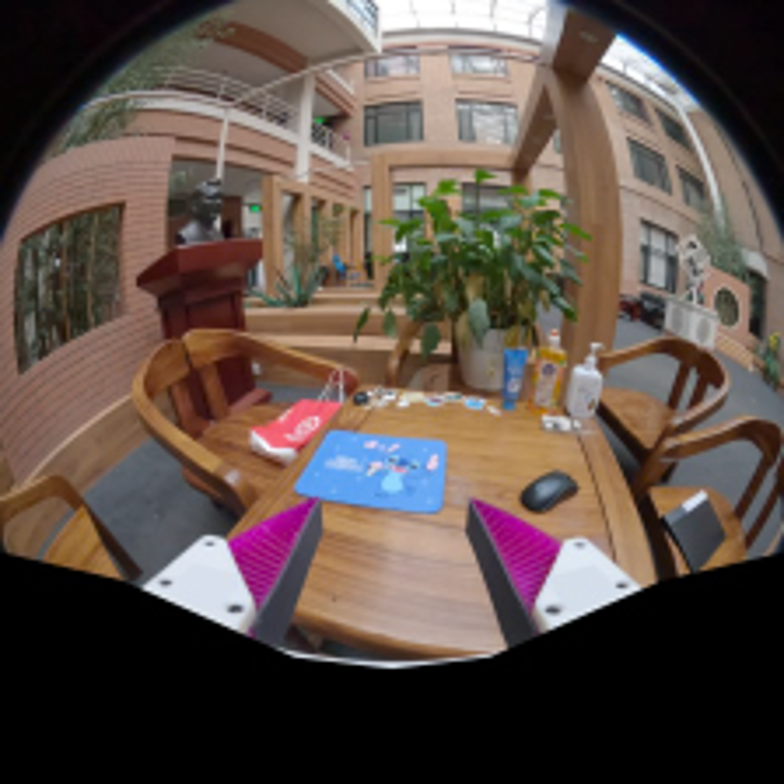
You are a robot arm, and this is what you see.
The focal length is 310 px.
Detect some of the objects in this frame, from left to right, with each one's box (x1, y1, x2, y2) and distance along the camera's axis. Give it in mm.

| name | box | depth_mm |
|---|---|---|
| wooden chair | [133, 329, 340, 514] | 576 |
| wooden podium | [136, 238, 270, 420] | 1300 |
| dark bust statue | [175, 178, 224, 245] | 1152 |
| red paper bag | [248, 399, 340, 466] | 876 |
| blue mouse pad | [294, 430, 444, 514] | 556 |
| blue tube | [504, 346, 528, 410] | 717 |
| black computer mouse | [522, 472, 578, 511] | 446 |
| orange bottle | [528, 329, 567, 413] | 672 |
| white pump bottle | [567, 343, 602, 420] | 683 |

